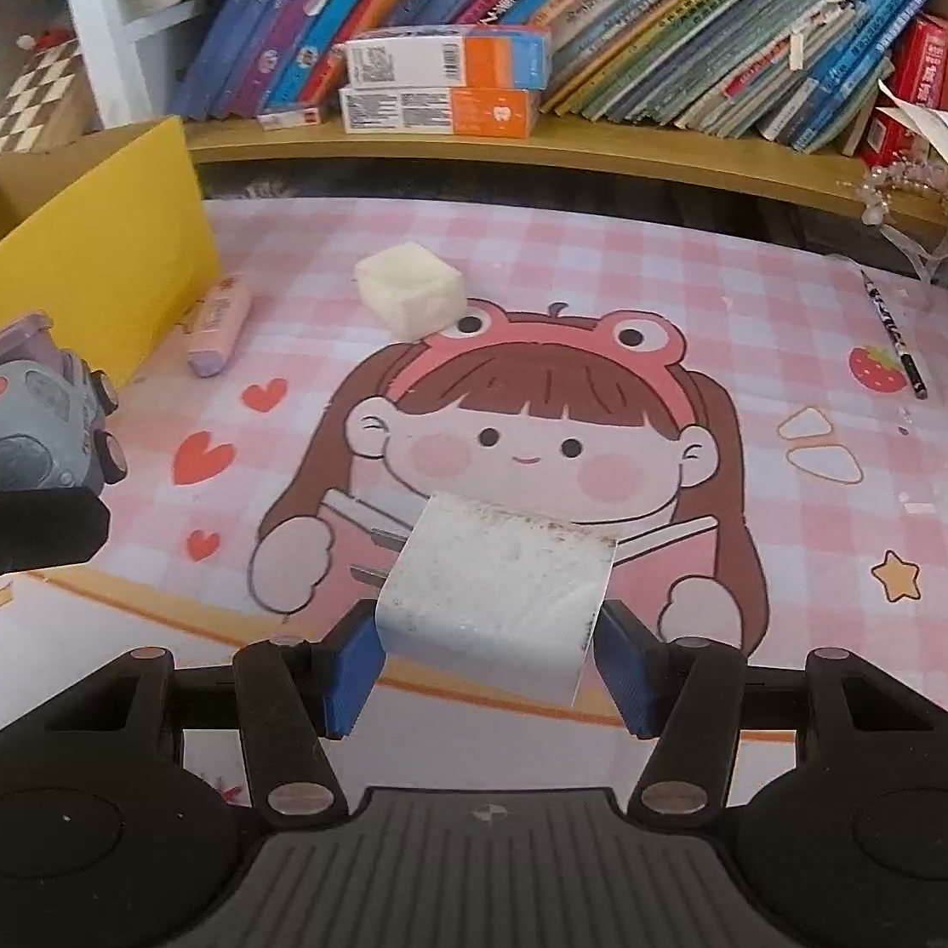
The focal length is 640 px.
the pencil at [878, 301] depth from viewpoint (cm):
34.8
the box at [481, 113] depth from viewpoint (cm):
41.4
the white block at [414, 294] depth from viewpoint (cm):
31.7
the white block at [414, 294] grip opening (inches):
2.0
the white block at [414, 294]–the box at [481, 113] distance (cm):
19.7
